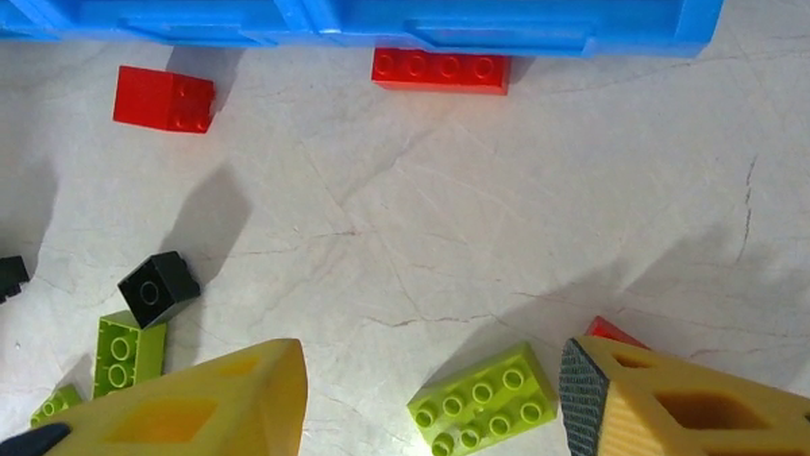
Operator: Gust hitting the black cube at <158, 288> on its centre-facing side: would it move right or left in the photo?
Robot: left
Operator: If the photo is rotated 90 degrees clockwise, which ends up farther right: the red block at <164, 99> or the black cube at <158, 288>?
Robot: the red block
Operator: Turn the image a quarter turn counterclockwise. Which of the red block at <164, 99> or the black cube at <158, 288> would then be further right?
Robot: the black cube
